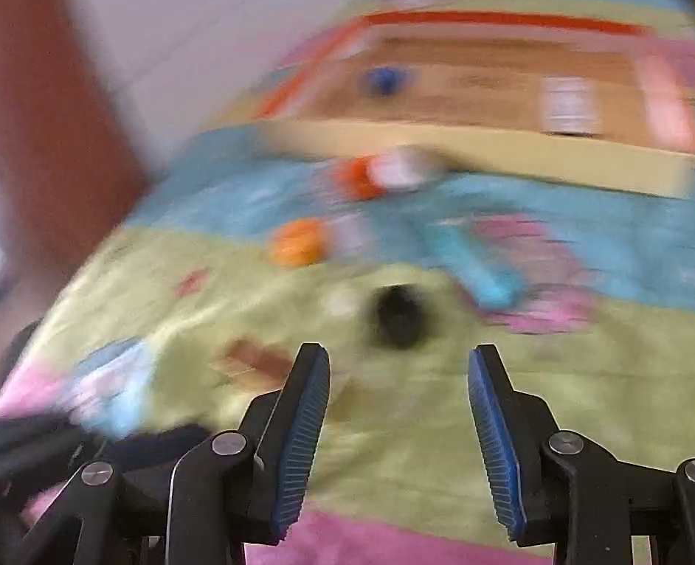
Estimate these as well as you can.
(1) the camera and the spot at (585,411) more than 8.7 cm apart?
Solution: Yes
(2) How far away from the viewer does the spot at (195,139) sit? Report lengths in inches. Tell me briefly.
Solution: The spot at (195,139) appears at a camera distance of 15.3 in.
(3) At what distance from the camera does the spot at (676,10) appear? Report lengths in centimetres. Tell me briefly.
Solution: The estimated depth of the spot at (676,10) from the camera is 41.9 cm.
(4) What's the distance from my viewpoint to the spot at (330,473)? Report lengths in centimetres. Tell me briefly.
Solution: The spot at (330,473) appears at a camera distance of 18.0 cm.
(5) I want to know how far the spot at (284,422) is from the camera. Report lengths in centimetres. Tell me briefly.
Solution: The spot at (284,422) has a depth from the camera of 9.0 cm.
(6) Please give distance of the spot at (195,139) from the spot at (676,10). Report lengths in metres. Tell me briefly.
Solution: The distance from the spot at (195,139) to the spot at (676,10) is 0.636 m.
